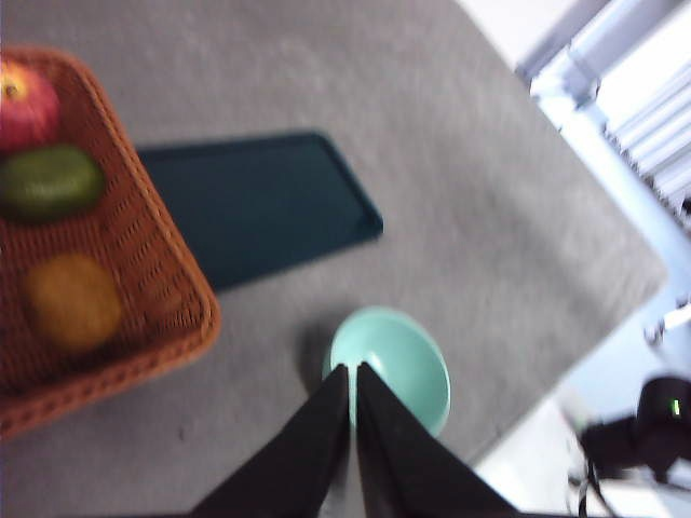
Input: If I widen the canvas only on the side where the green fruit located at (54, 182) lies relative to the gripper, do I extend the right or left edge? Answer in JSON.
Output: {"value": "left"}
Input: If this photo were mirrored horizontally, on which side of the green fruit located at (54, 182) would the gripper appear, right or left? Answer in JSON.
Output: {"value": "left"}
